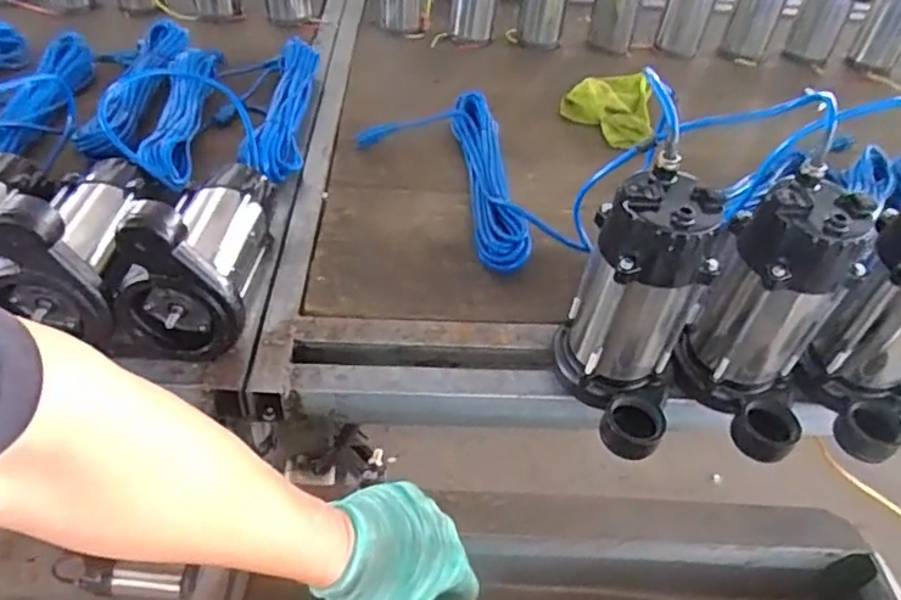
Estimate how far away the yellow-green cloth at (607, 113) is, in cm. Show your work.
Edge pixels: (559, 111), (650, 111)
True span ≈ 15.0 cm
Apparent span = 650 - 559 = 91 px
Focal length ≈ 680 px
Depth = focal length * true span / apparent span = 680 * 15.0 / 91 = 112.1 cm
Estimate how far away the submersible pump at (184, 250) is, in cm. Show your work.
Edge pixels: (216, 172), (215, 358)
True span ≈ 19.7 cm
Apparent span = sqrt((216 - 215)^2 + (358 - 172)^2) = 186 px
Depth = focal length * true span / apparent span = 680 * 19.7 / 186 = 72.0 cm
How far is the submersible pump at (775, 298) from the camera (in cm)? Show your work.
Edge pixels: (833, 182), (734, 444)
True span ≈ 25.7 cm
Apparent span = sqrt((833 - 734)^2 + (444 - 182)^2) = 280 px
Depth = focal length * true span / apparent span = 680 * 25.7 / 280 = 62.4 cm
